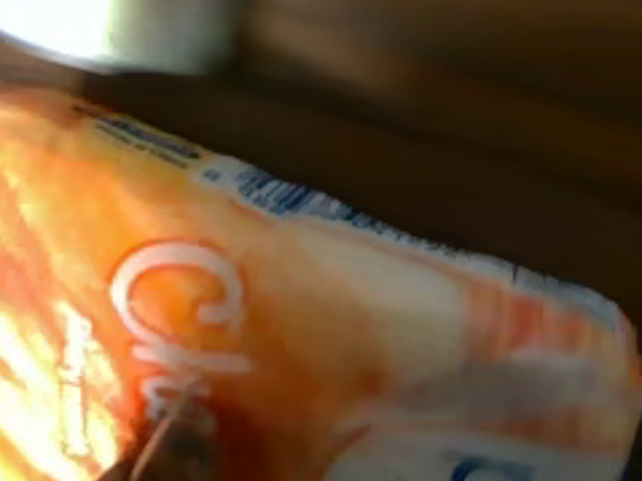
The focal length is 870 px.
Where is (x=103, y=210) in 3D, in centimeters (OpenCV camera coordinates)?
(-2.2, -0.3, 9.0)

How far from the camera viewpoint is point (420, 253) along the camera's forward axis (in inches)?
3.41

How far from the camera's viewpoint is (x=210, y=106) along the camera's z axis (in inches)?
4.26

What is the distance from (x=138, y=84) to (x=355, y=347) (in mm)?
47

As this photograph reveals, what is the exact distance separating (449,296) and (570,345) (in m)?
0.01

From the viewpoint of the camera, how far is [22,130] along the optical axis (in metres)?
0.09

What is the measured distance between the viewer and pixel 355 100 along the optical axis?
103 mm

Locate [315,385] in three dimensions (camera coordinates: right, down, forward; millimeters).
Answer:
(0, 14, 86)

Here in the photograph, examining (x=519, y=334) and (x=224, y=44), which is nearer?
(x=519, y=334)

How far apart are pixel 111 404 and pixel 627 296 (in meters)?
0.06

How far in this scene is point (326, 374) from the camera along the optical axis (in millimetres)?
86

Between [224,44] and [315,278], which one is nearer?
[315,278]

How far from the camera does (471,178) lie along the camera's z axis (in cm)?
10.1

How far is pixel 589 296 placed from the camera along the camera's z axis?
8.6cm

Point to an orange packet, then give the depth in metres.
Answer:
[237, 433], 0.088 metres

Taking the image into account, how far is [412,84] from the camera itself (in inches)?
3.99
